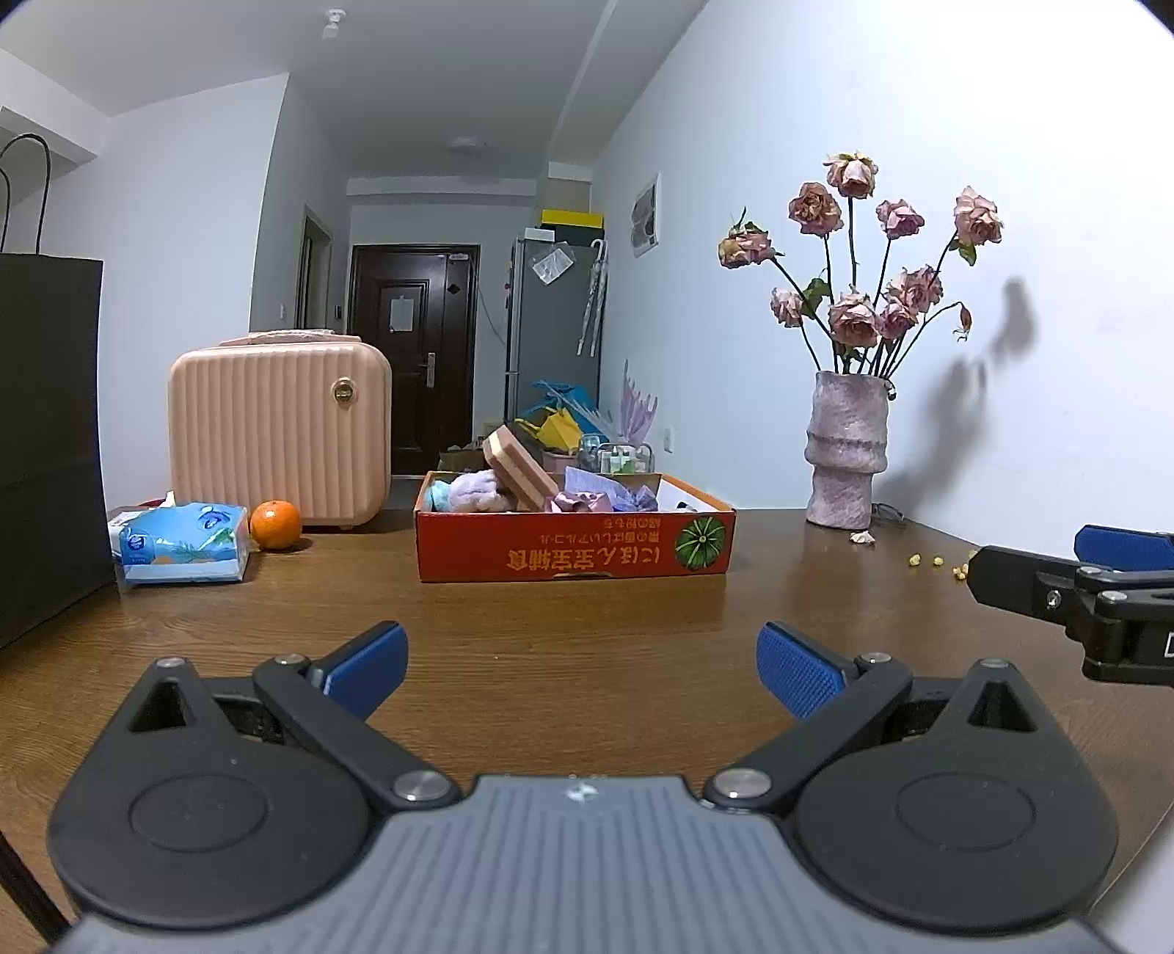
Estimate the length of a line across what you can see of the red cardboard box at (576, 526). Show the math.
Physical size ≈ 32.0 cm
Opposite edges: (416, 526), (734, 526)
Size in pixels = 734 - 416 = 318 px
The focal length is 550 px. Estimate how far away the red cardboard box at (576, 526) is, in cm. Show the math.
Depth = focal length · physical size / size in pixels = 550 · 32.0 / 318 = 55.3 cm
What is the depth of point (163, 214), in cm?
204.7
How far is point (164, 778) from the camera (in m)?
0.05
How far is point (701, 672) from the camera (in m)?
0.37
